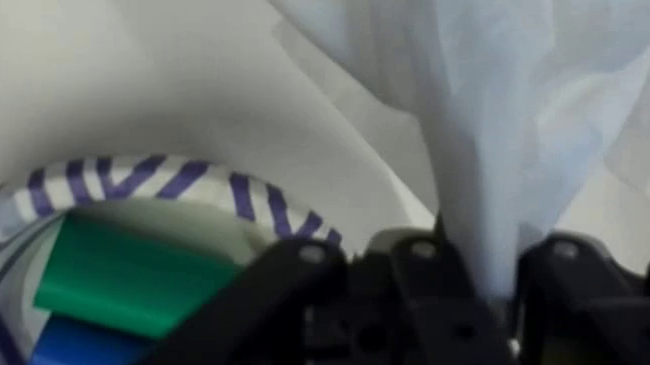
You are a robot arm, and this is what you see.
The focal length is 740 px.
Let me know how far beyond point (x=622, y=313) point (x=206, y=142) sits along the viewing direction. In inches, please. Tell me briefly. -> 5.1 inches behind.
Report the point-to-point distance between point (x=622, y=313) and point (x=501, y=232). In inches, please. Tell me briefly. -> Close to 1.3 inches.
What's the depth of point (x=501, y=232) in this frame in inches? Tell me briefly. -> Roughly 5.1 inches.
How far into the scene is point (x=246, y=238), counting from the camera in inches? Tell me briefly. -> It's roughly 9.2 inches from the lens.
